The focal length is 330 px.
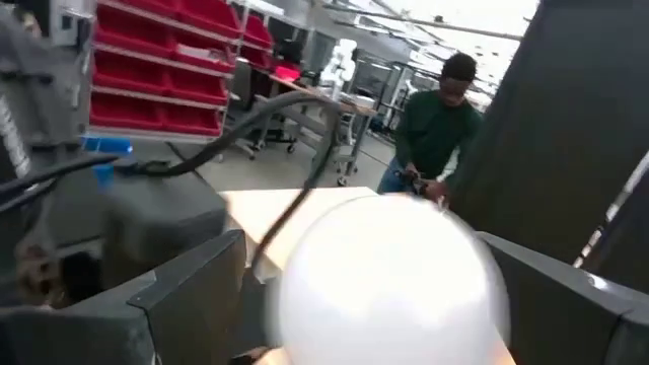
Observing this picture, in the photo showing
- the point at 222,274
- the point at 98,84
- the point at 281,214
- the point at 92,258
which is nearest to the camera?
the point at 222,274

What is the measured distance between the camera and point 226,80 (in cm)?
332.0

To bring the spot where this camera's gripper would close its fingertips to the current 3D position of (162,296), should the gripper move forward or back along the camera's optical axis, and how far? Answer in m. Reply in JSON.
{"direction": "back", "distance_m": 0.047}

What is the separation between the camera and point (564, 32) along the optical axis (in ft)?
3.337

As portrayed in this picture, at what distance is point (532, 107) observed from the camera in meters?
1.070

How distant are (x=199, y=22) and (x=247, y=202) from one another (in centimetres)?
267.6

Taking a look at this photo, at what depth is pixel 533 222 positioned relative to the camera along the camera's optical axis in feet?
3.445

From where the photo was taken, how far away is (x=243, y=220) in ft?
2.881

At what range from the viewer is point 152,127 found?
9.978 ft

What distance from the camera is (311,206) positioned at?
109.2cm

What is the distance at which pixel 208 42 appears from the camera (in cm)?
313.0

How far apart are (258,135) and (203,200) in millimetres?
3660

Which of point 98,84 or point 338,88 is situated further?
point 338,88

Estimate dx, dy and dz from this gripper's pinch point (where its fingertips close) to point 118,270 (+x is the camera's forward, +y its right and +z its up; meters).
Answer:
(0.075, -0.129, -0.031)

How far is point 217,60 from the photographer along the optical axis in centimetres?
318.4

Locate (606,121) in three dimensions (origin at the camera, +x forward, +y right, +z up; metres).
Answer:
(0.928, 0.805, 0.178)

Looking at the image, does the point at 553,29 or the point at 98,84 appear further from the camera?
the point at 98,84

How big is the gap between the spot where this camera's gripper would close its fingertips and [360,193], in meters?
1.258

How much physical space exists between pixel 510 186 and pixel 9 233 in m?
1.225

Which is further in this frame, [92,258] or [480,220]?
[480,220]

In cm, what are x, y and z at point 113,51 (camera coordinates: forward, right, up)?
(266.0, -175.6, 108.7)

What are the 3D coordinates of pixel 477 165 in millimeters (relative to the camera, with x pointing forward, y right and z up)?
(1198, 555, 64)

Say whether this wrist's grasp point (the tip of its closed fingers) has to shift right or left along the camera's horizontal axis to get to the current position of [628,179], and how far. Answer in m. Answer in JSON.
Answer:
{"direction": "right", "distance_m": 0.817}

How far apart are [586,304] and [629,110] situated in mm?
1167

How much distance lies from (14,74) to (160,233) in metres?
0.191

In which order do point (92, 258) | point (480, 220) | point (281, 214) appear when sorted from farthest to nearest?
point (480, 220), point (281, 214), point (92, 258)

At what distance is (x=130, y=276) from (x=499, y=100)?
1261mm
